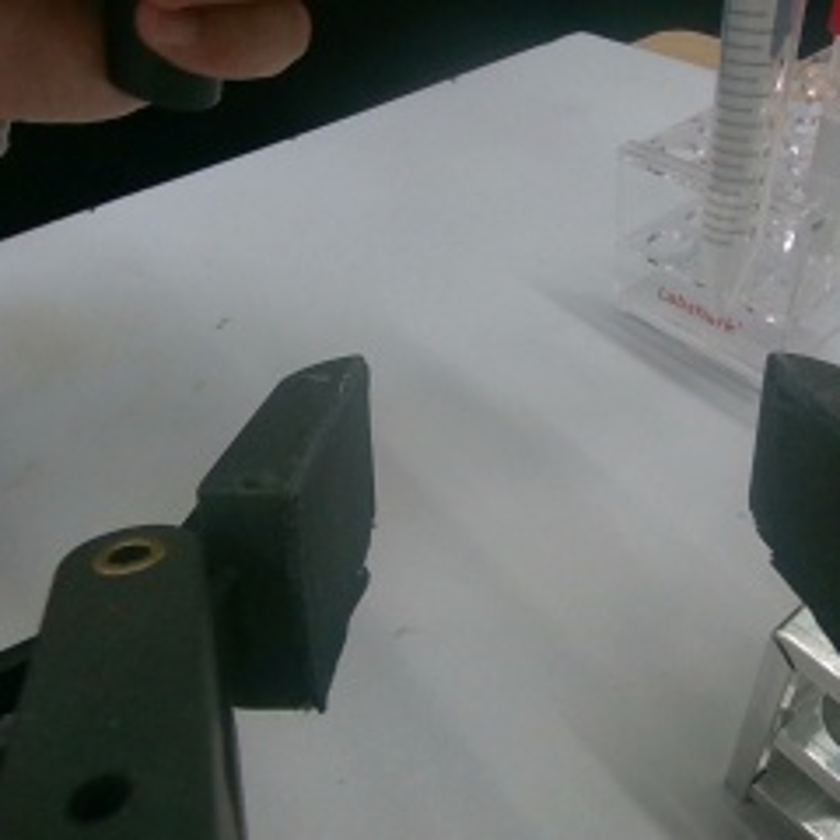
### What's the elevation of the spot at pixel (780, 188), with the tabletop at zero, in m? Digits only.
0.073

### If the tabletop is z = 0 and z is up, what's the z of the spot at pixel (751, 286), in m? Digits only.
0.040

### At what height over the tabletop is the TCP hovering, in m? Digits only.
0.116

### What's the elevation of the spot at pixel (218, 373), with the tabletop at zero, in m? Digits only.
0.000

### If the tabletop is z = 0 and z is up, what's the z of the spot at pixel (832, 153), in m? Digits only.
0.083

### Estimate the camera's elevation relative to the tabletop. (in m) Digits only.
0.200

